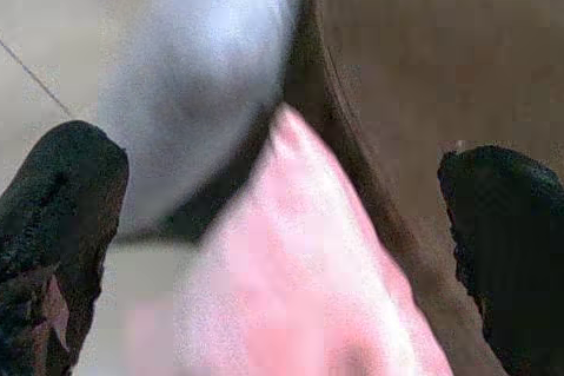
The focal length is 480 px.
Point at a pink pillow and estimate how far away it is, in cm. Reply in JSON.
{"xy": [309, 299], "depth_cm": 24.7}
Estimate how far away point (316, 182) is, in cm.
28.0
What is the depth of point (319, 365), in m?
0.230
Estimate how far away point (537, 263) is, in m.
0.071
